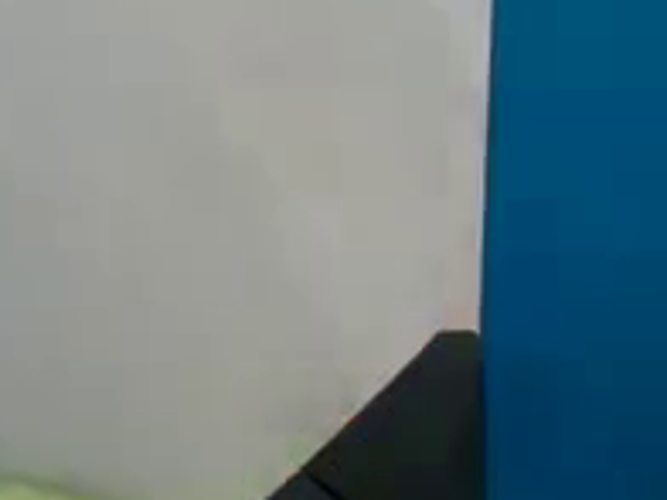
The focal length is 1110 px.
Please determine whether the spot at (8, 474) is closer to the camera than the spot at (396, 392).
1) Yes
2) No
2
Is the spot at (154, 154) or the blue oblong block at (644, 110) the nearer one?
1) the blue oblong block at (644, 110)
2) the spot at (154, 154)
1
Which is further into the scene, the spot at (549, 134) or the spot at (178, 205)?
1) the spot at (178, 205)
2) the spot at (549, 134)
1
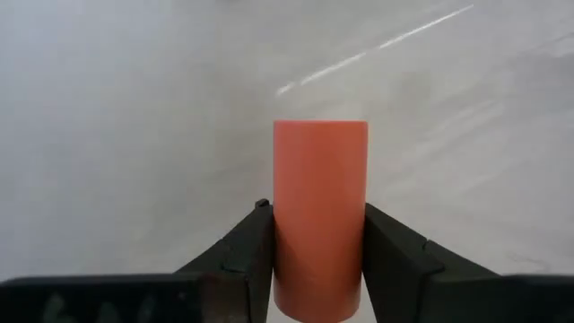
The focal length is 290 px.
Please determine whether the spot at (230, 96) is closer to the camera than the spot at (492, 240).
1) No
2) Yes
2
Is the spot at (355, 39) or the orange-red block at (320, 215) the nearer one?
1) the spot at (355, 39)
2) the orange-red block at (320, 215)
2
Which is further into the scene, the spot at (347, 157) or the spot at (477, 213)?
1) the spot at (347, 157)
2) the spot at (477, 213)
2
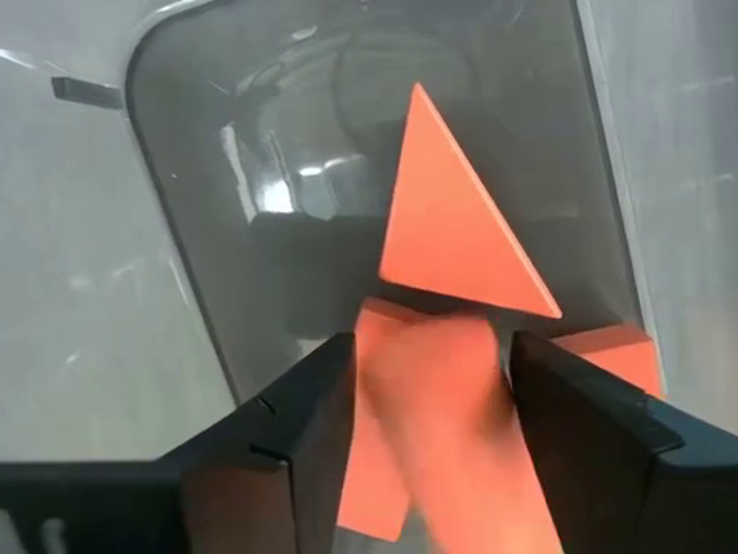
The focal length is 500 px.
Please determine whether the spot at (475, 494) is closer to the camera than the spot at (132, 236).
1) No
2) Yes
2
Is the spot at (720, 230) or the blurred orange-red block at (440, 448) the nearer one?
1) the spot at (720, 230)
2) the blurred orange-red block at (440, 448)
2
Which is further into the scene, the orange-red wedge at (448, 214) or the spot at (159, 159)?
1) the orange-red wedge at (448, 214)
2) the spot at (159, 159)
2
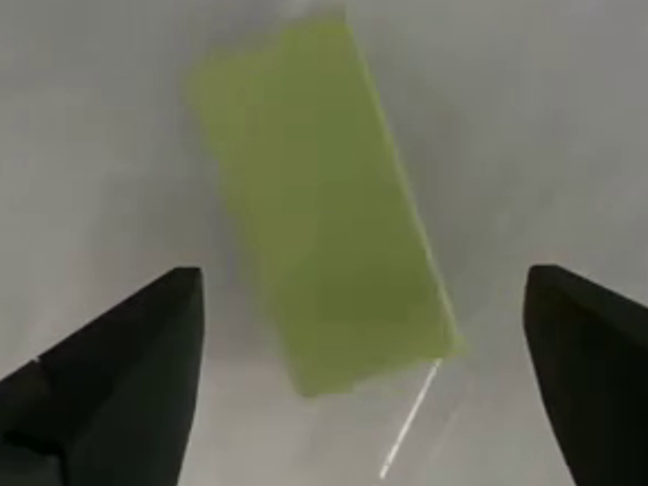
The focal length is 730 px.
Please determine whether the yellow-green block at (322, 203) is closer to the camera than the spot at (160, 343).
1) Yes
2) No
2
